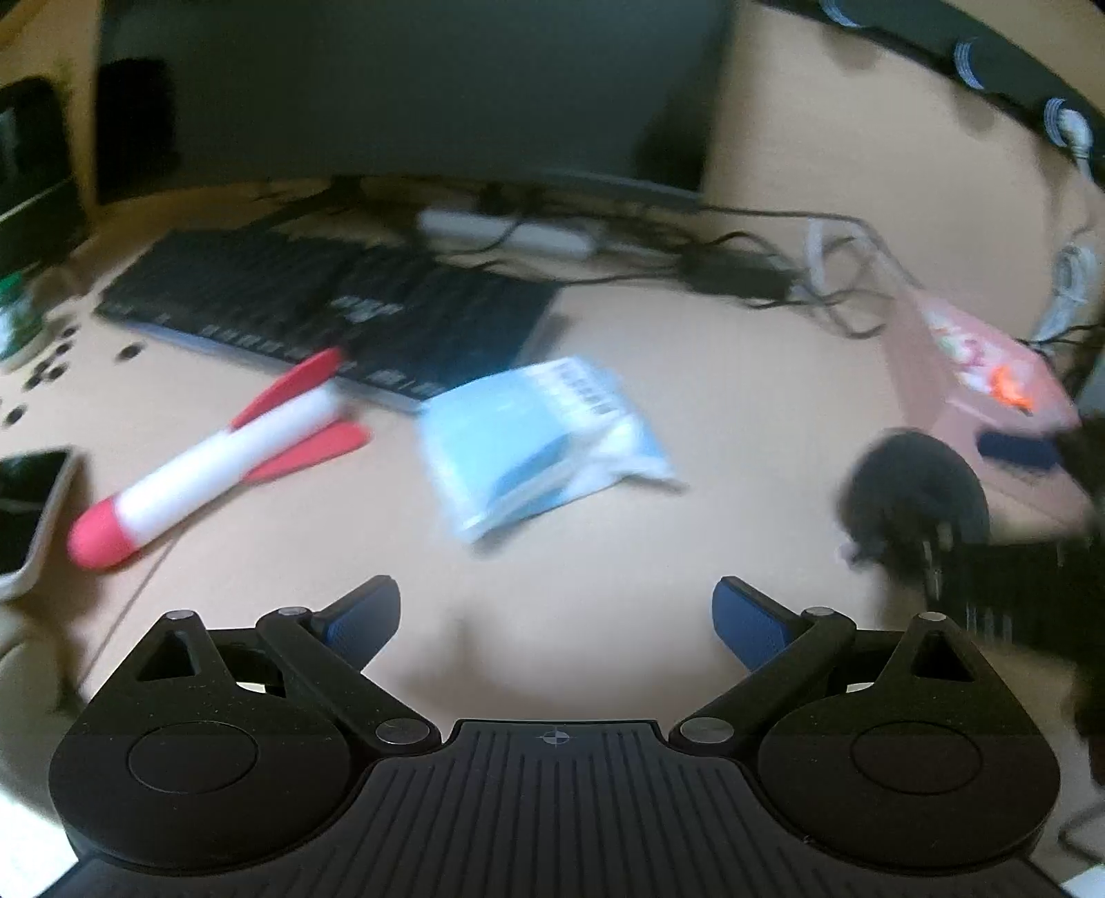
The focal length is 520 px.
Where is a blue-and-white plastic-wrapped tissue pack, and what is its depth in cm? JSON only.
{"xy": [516, 444], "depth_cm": 22.2}
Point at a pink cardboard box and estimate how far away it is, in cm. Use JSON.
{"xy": [938, 403], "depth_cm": 29.7}
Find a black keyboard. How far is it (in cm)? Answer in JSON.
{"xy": [420, 325], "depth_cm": 29.6}
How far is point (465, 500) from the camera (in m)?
0.213
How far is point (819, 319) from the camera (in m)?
0.454
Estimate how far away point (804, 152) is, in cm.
40.4
